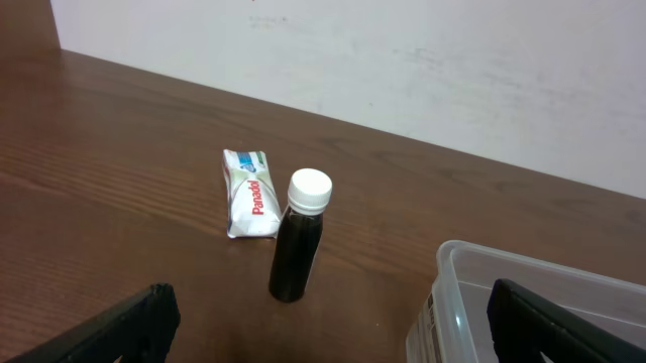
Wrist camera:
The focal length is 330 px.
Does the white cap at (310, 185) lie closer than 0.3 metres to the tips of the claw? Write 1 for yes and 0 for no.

1

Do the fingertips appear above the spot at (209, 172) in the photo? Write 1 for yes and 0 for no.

0

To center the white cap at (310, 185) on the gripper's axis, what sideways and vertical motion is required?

left by 0.010 metres, down by 0.027 metres

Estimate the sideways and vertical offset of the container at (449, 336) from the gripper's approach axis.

right by 0.062 metres, down by 0.066 metres

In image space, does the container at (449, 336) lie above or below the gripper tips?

below

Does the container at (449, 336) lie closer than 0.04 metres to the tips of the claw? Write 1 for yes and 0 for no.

0

